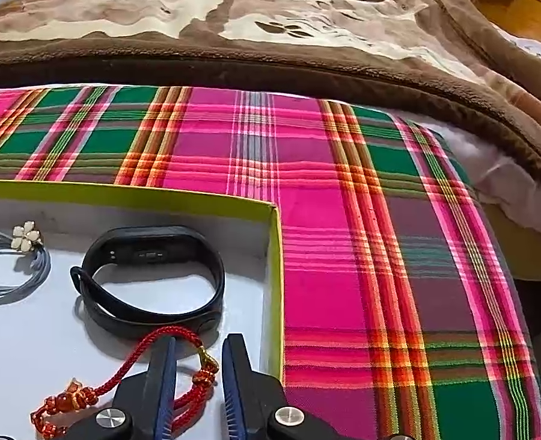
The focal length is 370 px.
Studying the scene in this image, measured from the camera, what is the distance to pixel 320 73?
42.5 cm

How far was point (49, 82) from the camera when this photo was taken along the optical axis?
0.408 m

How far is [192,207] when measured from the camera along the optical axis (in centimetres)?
16.4

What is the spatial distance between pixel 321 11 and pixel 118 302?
1.096 meters

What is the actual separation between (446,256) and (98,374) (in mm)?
193

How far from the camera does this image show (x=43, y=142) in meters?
0.237

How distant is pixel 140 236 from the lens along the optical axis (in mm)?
157

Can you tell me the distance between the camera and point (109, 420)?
0.065 meters

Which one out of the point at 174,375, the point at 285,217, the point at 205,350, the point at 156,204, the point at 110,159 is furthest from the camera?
the point at 110,159

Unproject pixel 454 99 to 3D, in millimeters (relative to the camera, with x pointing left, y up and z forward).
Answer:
(-251, 161, 433)

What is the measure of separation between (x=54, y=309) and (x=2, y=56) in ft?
1.600

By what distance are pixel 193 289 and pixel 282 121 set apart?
0.169 metres

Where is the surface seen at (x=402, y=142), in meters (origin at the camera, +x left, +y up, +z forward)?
(-0.109, 0.063, 0.284)

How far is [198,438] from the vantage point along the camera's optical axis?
115 millimetres

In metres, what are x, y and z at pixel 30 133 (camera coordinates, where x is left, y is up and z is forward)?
(0.187, 0.075, 0.246)

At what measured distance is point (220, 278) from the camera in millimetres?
153

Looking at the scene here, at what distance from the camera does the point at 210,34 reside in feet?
1.911

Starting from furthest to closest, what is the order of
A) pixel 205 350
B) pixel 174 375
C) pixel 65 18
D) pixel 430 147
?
pixel 65 18 → pixel 430 147 → pixel 205 350 → pixel 174 375

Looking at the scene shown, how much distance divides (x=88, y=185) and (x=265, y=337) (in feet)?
0.349

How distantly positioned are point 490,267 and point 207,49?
1.295 ft

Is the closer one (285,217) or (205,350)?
(205,350)

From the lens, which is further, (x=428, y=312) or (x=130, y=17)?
(x=130, y=17)

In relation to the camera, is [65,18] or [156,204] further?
[65,18]
